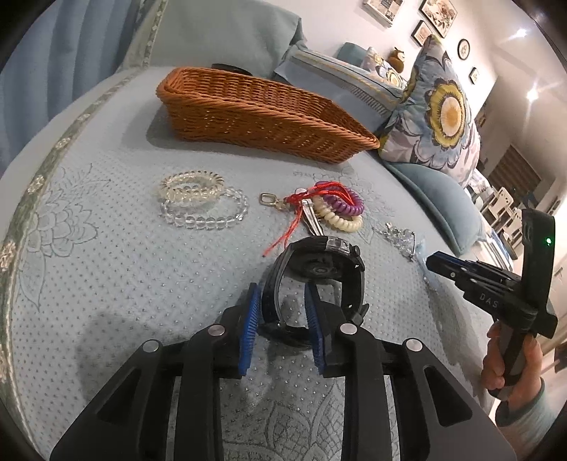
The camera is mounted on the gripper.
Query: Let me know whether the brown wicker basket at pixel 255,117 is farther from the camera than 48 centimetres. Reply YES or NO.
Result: NO
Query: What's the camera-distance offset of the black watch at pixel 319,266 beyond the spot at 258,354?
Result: 3.0 centimetres
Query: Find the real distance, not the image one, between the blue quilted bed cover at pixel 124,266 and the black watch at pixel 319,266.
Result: 12.4 centimetres
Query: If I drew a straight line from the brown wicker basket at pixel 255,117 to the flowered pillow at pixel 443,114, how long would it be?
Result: 46.4 centimetres
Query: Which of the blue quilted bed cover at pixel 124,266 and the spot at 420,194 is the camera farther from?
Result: The spot at 420,194
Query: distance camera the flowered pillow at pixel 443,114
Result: 34.9 centimetres
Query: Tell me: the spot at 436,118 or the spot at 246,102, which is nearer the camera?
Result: The spot at 246,102
